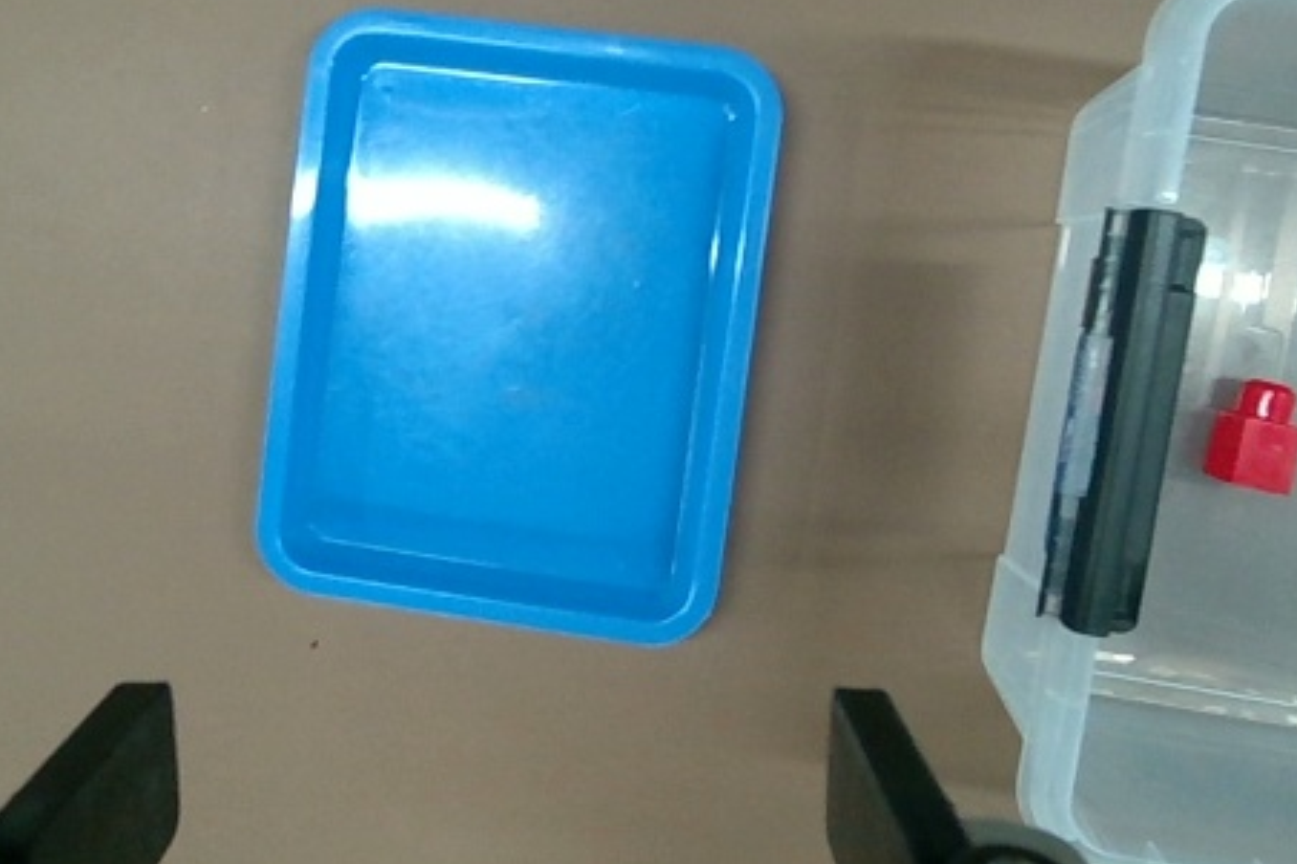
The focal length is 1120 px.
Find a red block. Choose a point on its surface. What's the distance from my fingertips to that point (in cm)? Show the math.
Where the fingertips would meet: at (501, 754), depth: about 16.4 cm
Red block: at (1255, 440), depth: about 58.3 cm
Ahead = object depth - fingertip depth = 58.3 - 16.4 = 41.9 cm
Right of the fingertips: about 37.2 cm
Down from the fingertips: about -0.6 cm
Distance = sqrt(ahead^2 + right^2 + down^2) = sqrt(41.9^2 + 37.2^2 + (-0.6)^2) = 56.0 cm
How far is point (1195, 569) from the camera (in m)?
0.624
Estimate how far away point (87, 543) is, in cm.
67.3
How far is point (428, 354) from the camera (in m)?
0.650
